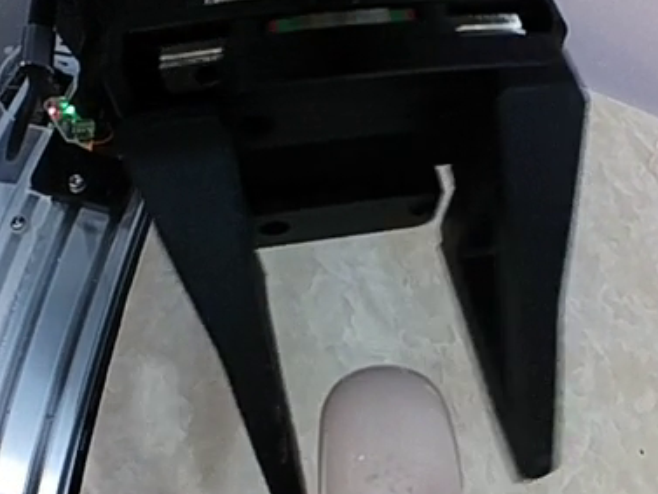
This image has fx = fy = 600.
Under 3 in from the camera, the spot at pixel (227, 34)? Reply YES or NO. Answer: NO.
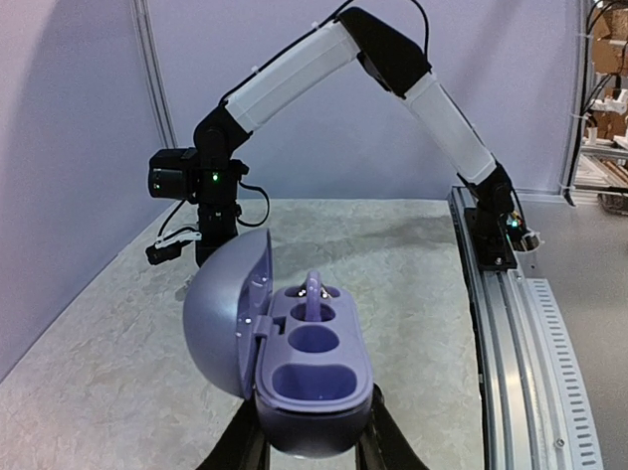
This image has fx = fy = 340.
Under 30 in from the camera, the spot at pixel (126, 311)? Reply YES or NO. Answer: YES.
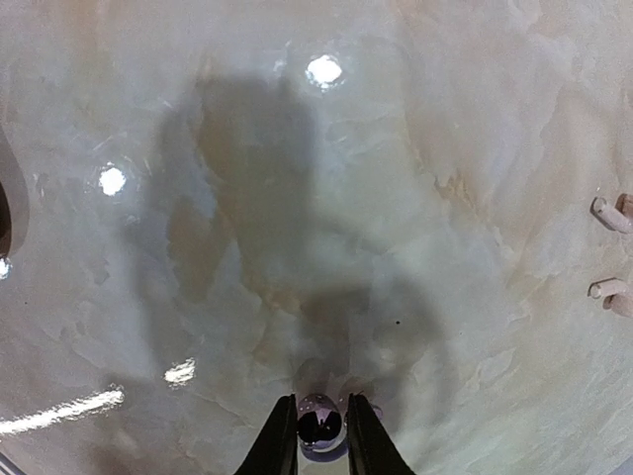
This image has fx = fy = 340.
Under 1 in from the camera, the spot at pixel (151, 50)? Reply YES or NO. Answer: NO.
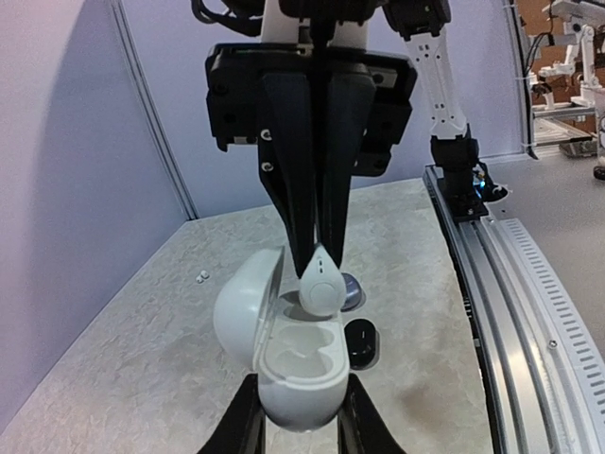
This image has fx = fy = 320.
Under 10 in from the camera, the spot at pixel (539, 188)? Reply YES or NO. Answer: NO.
